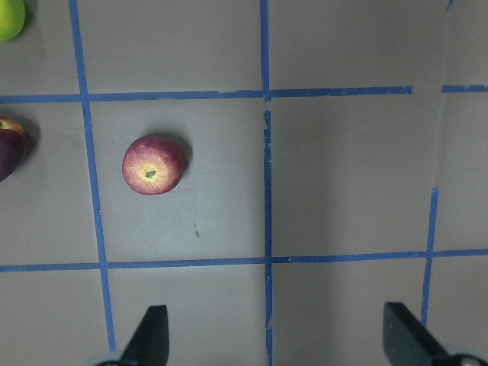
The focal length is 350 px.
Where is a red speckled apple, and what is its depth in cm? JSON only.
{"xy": [155, 163], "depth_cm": 41.9}
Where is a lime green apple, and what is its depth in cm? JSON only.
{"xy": [17, 14], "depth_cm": 40.9}
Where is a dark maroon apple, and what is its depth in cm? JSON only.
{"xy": [12, 136], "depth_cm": 43.0}
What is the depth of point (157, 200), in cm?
49.5
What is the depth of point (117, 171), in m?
0.48
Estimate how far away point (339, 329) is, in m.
0.55
